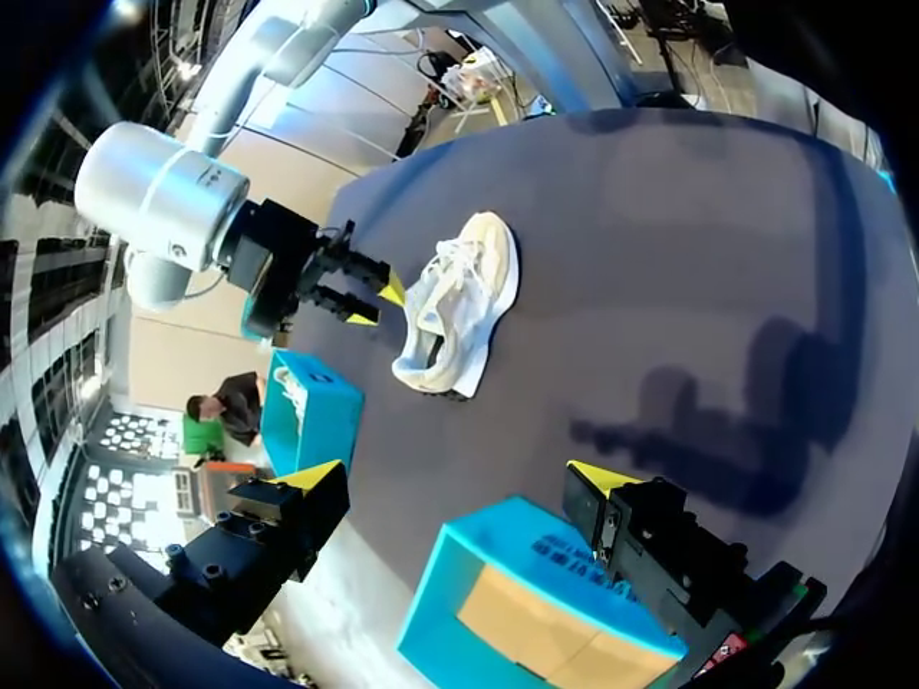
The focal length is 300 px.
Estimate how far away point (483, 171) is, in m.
0.518
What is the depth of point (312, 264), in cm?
23.8
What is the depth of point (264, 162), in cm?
152.3
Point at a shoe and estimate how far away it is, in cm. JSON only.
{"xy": [460, 302], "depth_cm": 38.3}
